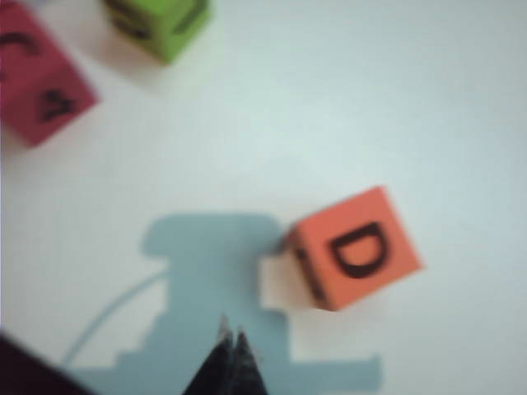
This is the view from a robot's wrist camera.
**Question:** Report the distance the green block lies ahead of the fingertips along the gripper's heading. Give it in mm.
**Answer:** 184 mm

**Question:** Is the green block on the left or right of the gripper as seen in the photo?
**Answer:** Left

